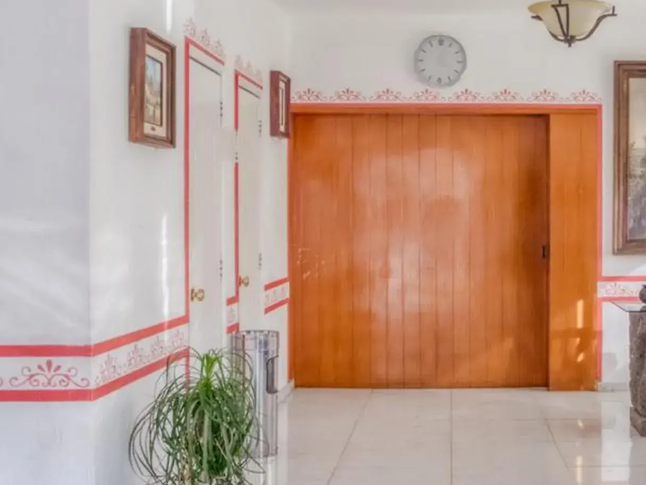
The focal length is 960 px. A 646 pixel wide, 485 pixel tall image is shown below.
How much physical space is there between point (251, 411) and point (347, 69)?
349 cm

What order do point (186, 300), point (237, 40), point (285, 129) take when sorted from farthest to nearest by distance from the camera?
point (285, 129) → point (237, 40) → point (186, 300)

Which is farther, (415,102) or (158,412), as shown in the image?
(415,102)

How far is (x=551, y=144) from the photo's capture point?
650 cm

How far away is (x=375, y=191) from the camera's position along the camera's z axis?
22.4 ft

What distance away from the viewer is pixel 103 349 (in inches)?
139

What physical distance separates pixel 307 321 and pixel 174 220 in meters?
2.83

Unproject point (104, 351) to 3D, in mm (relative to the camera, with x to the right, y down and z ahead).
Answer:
(-761, 384, 3552)

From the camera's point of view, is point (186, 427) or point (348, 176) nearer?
point (186, 427)

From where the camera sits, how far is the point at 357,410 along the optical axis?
6213mm

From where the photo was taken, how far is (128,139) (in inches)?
148

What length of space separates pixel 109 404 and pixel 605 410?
3515 mm

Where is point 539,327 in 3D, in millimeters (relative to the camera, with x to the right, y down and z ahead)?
(1547, 606, 6761)

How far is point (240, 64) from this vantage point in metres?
5.35

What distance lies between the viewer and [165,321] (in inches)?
163

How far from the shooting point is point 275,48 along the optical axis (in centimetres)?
623

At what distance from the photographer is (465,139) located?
22.0ft

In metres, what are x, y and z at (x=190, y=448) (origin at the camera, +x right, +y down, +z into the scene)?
(-0.46, 0.72, 3.50)

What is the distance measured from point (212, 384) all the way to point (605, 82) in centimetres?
409

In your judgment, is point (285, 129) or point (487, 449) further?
point (285, 129)

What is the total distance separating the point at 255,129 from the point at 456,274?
190cm

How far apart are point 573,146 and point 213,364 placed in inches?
148

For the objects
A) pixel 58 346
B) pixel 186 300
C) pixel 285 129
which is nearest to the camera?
pixel 58 346
